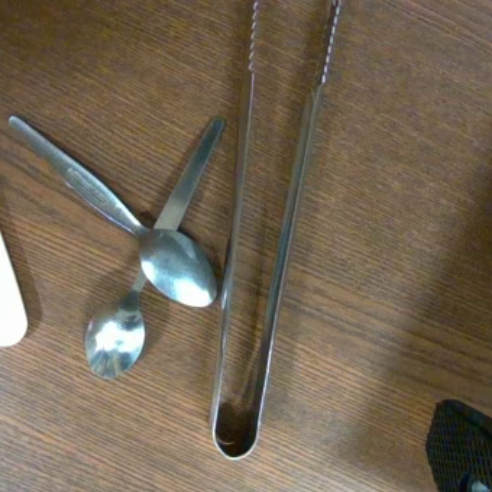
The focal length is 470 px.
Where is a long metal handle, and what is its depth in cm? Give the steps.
Location: (78, 175)
Opposite edges: (12, 115), (139, 234)
Size in the image = √((139 - 12)² + (234 - 115)²) = 174 px
True size ≈ 8.6 cm
Depth = focal length · true size / size in the image = 470 · 8.6 / 174 = 23.2 cm
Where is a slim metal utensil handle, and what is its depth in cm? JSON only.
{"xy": [235, 449], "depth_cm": 23.1}
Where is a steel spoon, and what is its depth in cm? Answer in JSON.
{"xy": [174, 262], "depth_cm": 22.1}
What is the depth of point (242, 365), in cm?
23.2
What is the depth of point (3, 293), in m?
0.23
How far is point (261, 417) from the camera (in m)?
0.23
